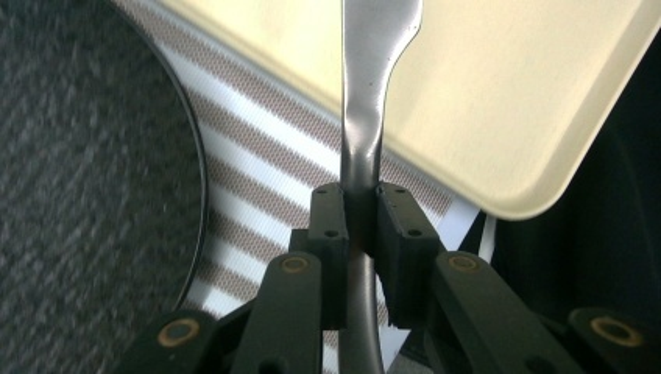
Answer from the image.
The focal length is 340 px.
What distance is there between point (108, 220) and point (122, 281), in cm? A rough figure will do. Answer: 3
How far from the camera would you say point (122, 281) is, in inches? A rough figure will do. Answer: 6
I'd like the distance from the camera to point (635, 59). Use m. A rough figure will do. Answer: 0.18
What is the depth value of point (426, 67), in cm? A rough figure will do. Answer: 18
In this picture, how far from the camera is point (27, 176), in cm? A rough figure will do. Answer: 16
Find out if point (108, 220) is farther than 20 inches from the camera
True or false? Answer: false
